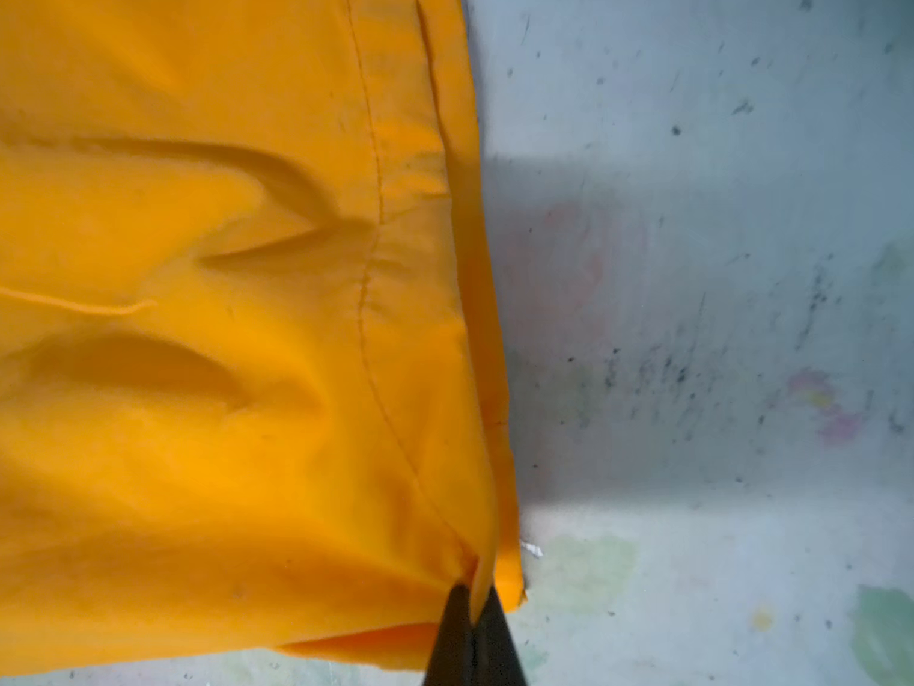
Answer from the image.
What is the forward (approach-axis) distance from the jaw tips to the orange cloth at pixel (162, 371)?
The axial distance from the jaws to the orange cloth at pixel (162, 371) is 0.050 m.

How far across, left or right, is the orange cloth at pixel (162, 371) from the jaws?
The left-right offset of the orange cloth at pixel (162, 371) with respect to the end effector is 0.091 m to the left.

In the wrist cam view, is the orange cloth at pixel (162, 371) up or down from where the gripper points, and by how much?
To line the gripper up with the orange cloth at pixel (162, 371) in its own frame, it must move 0.032 m up.

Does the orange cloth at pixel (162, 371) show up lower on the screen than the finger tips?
No.

